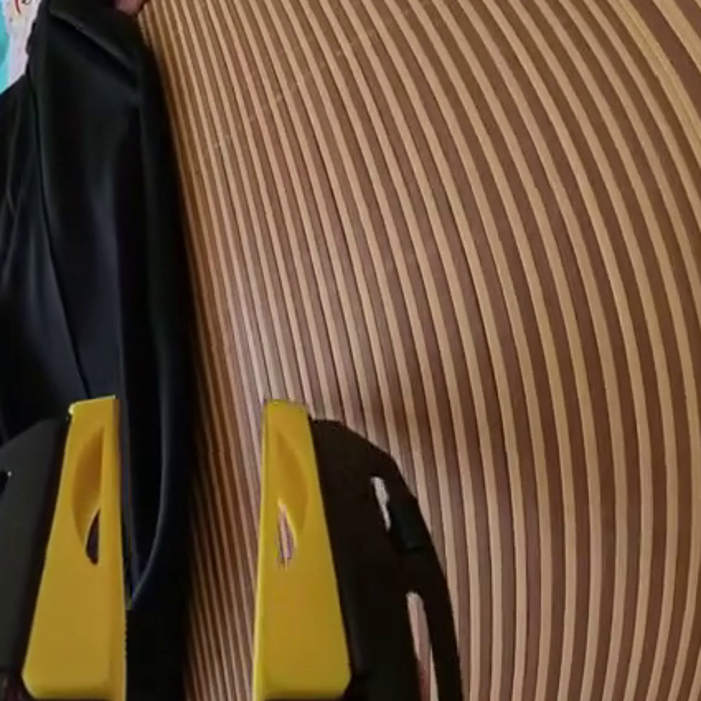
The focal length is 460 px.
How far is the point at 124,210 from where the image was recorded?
20.8 centimetres

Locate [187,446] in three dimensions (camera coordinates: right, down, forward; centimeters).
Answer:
(-7.7, 4.6, 21.0)

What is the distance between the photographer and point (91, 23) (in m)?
0.22

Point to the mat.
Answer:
(578,350)

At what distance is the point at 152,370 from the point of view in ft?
0.69

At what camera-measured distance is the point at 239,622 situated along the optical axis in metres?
0.20

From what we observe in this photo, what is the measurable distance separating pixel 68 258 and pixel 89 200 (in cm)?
3.6

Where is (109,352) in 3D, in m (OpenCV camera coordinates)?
(-0.130, -0.002, 0.229)

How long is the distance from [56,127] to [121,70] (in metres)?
0.05

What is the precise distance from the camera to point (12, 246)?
10.64 inches

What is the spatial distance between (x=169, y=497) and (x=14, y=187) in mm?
261

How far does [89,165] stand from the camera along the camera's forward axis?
22.6 cm

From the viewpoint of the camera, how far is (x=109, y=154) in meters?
0.22

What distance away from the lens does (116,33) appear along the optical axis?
0.22 meters

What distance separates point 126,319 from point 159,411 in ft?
0.16
